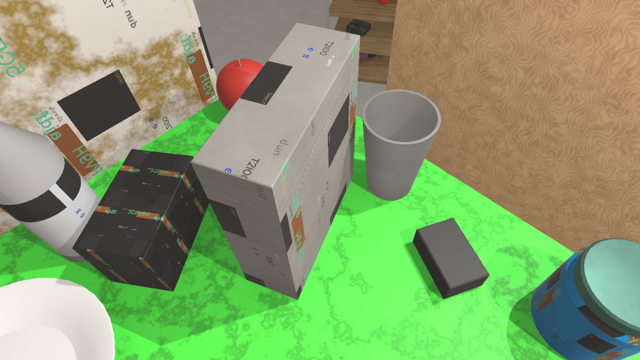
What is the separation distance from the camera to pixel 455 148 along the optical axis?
95.3 centimetres

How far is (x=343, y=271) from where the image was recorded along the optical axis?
0.419 metres

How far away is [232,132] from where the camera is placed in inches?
10.67

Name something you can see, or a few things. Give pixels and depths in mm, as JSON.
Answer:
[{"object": "block", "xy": [449, 258], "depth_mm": 392}, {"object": "box", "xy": [286, 156], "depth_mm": 256}, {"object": "cup", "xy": [400, 125], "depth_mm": 449}]

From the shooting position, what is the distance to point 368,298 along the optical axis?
0.401 m

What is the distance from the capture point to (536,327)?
37.2 cm

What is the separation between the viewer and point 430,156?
40.77 inches

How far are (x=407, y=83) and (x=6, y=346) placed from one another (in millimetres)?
851

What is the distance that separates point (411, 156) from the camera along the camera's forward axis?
39.1 cm

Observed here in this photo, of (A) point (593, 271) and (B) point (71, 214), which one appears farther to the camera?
(B) point (71, 214)

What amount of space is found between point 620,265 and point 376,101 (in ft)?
0.839

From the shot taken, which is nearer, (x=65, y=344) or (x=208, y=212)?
(x=65, y=344)

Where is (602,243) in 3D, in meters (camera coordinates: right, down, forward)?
(0.231, 0.052, 0.322)

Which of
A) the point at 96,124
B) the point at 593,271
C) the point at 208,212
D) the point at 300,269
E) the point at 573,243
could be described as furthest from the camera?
the point at 573,243

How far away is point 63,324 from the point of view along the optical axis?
0.390 m

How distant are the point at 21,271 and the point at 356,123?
0.436 metres

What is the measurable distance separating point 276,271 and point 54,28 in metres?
0.532

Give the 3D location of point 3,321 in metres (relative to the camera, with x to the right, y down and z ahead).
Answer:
(-0.315, 0.141, 0.391)
